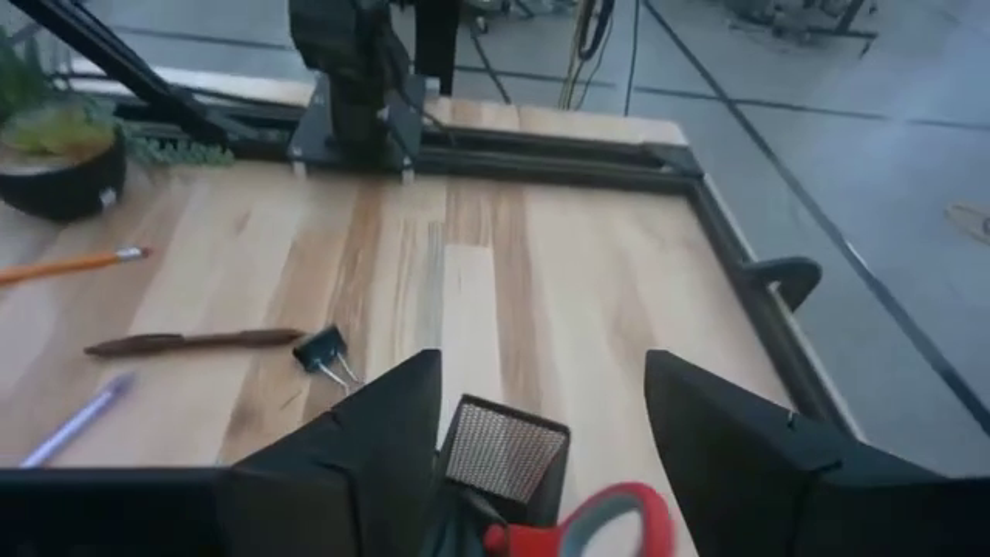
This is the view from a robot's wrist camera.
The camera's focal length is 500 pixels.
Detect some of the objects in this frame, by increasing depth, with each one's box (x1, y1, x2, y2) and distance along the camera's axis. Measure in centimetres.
- black mesh pen holder: [439, 395, 571, 528]; 24.1 cm
- purple pen: [19, 371, 135, 469]; 29.3 cm
- brown pen: [84, 328, 305, 357]; 33.8 cm
- black binder clip: [292, 325, 362, 395]; 34.9 cm
- orange pencil: [0, 248, 152, 286]; 36.5 cm
- black plant pot: [0, 133, 127, 223]; 38.9 cm

